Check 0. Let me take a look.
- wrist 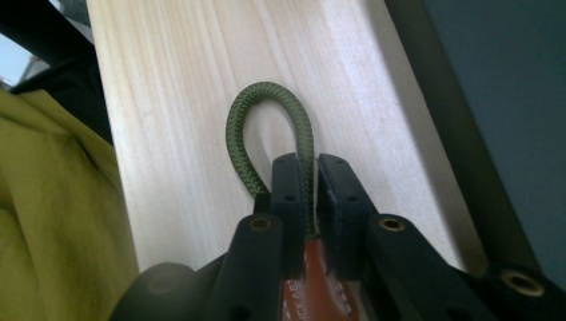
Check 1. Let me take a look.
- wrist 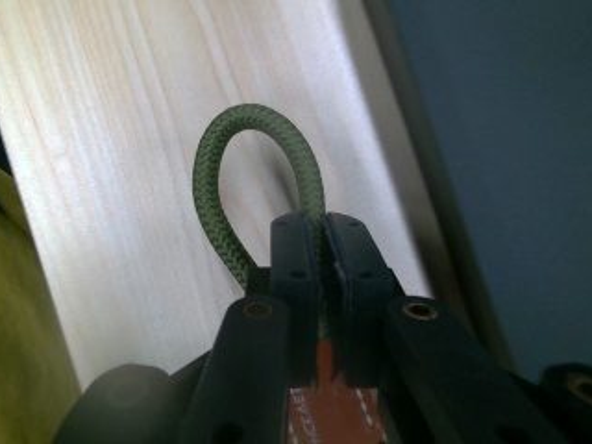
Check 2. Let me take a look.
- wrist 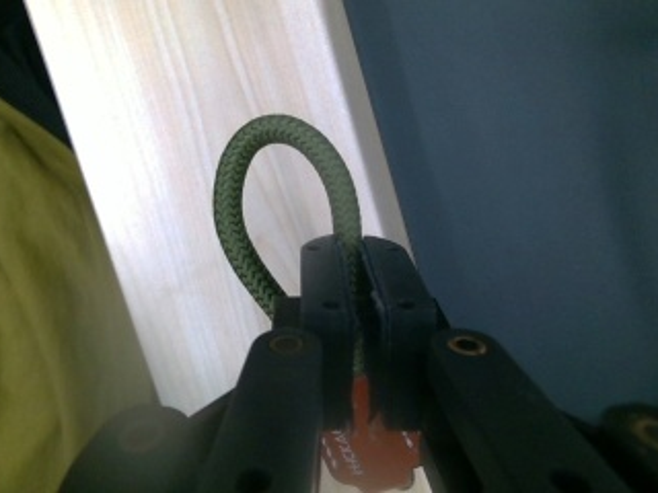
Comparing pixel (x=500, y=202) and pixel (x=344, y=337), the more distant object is pixel (x=500, y=202).
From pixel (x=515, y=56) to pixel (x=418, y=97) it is 0.040 m.
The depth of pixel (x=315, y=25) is 0.184 m.
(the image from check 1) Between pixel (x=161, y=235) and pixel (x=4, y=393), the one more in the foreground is pixel (x=161, y=235).
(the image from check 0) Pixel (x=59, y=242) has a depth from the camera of 0.159 m.
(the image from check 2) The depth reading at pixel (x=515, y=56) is 0.179 m.
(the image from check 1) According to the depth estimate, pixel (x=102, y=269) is 0.135 m from the camera.
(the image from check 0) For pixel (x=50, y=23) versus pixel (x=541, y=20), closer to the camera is pixel (x=541, y=20).
